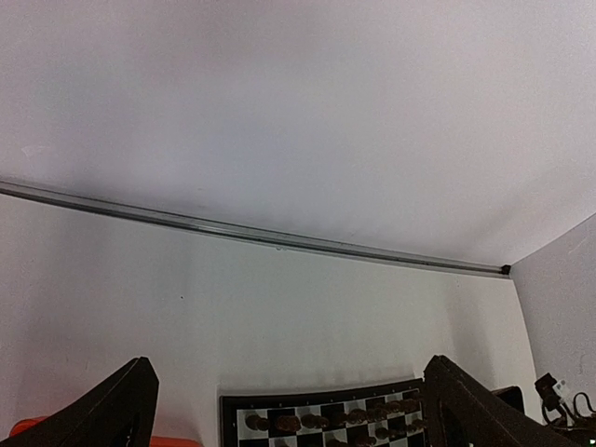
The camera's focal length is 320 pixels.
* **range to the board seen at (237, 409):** 279 mm
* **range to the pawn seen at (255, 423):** 273 mm
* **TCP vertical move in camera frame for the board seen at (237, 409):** down
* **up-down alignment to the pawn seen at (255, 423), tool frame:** 216 mm down
